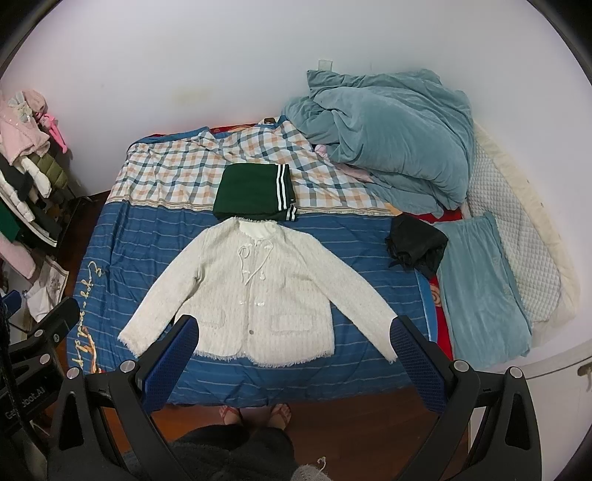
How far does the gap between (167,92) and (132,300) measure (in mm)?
1206

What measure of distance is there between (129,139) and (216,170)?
0.896 metres

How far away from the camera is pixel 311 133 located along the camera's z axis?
103.6 cm

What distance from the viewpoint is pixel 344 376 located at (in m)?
0.628

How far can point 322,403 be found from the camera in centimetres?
95.1

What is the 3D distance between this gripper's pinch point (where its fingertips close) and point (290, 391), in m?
0.608

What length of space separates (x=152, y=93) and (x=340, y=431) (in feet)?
7.165

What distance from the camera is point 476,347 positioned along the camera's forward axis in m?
0.582

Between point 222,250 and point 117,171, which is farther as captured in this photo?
point 117,171

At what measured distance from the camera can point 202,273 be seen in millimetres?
767

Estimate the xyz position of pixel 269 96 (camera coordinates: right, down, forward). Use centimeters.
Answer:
(-14.3, -94.0, 114.6)

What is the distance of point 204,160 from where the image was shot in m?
1.084

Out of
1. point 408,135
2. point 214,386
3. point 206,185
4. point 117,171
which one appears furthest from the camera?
point 117,171

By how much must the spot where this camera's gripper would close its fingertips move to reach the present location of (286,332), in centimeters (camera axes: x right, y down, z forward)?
(-2.3, 21.0, 55.2)

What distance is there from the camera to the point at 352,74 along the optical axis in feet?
3.368

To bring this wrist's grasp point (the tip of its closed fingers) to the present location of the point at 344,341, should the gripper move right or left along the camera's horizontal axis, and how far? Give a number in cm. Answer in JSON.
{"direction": "right", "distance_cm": 16.0}

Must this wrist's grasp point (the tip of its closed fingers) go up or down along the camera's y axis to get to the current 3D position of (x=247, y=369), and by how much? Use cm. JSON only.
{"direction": "down", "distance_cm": 31.3}

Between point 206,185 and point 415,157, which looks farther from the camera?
point 206,185

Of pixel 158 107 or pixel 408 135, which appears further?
pixel 158 107

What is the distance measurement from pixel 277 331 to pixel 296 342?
69 mm

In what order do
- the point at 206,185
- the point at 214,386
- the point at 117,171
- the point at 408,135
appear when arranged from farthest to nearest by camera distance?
the point at 117,171 > the point at 206,185 > the point at 408,135 > the point at 214,386

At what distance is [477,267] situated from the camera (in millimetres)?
726

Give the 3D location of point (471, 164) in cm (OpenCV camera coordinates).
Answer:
(85.8, -42.4, 79.9)

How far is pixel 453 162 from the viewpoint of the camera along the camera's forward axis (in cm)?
75.1

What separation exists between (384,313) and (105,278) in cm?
109.6

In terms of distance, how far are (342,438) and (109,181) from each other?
2.461 m

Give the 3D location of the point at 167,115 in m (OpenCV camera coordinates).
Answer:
(-0.815, -0.883, 1.125)
